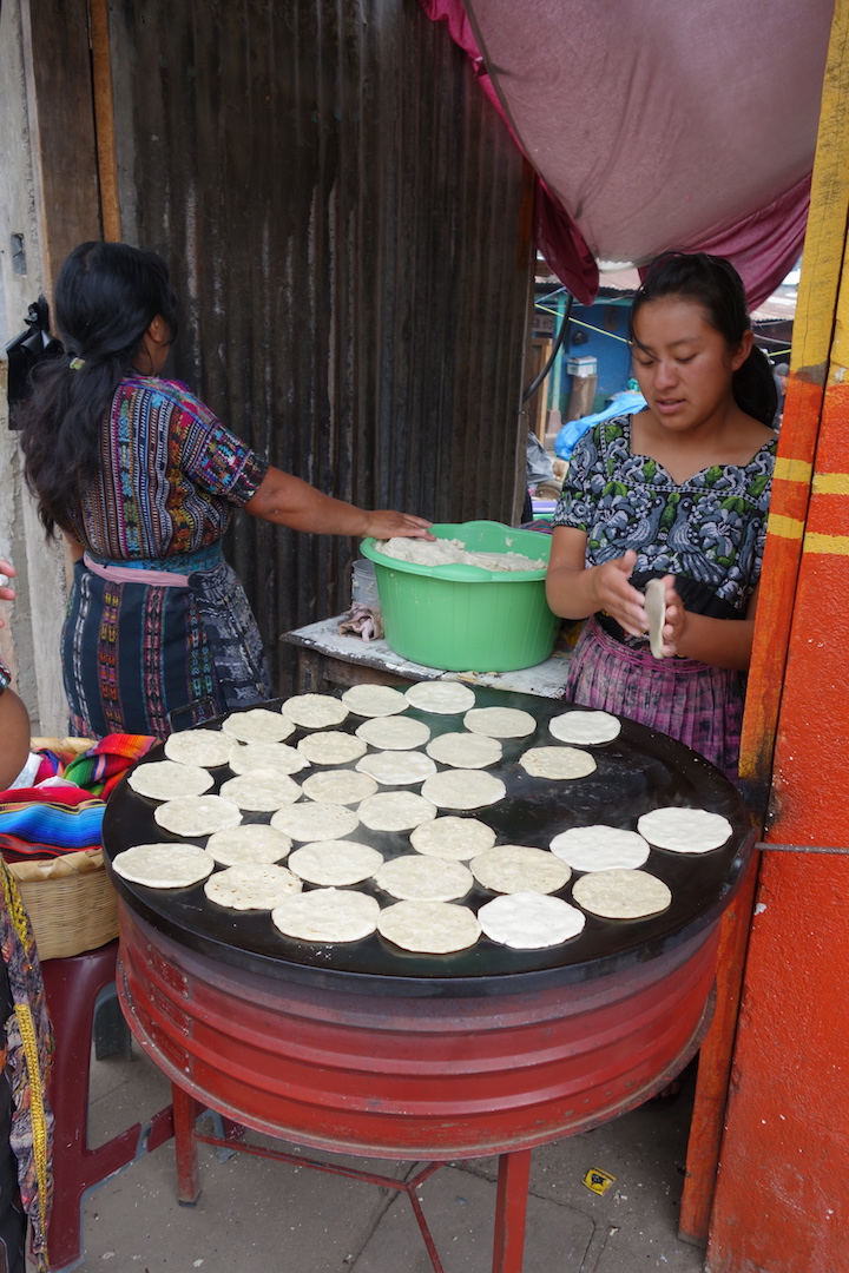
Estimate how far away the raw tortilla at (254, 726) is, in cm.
191.5
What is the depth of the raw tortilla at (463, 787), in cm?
168.7
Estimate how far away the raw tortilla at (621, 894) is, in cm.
135.5
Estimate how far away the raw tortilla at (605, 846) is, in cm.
149.0
